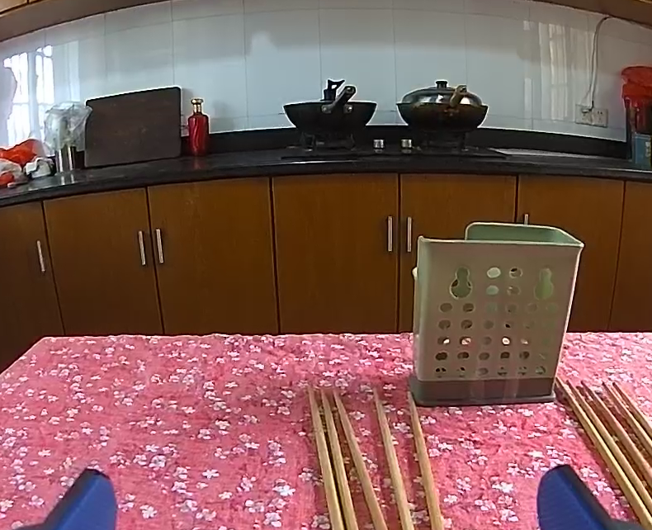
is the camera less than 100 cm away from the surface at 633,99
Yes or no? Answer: no
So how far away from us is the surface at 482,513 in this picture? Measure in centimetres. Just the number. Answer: 28.1
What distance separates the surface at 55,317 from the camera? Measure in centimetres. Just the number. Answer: 157.7
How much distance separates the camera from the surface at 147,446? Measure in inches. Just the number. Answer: 14.1
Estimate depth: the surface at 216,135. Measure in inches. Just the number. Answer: 78.8
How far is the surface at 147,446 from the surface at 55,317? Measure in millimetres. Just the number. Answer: 1455
